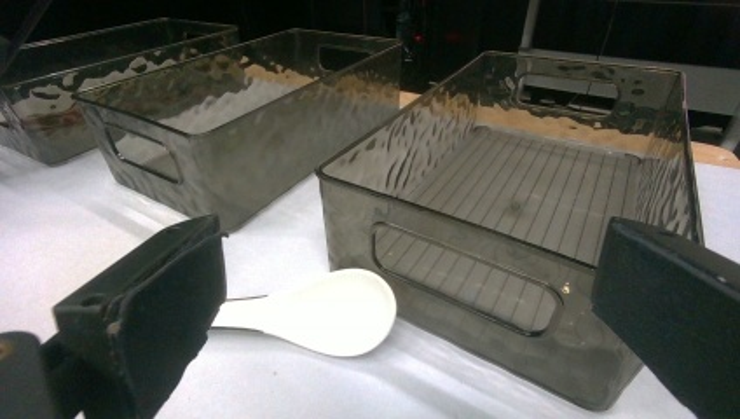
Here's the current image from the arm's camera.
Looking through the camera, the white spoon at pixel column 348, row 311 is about 188 millimeters away.
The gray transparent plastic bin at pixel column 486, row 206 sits 282 millimeters from the camera.
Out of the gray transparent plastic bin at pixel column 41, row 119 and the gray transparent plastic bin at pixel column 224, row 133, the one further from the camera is the gray transparent plastic bin at pixel column 41, row 119.
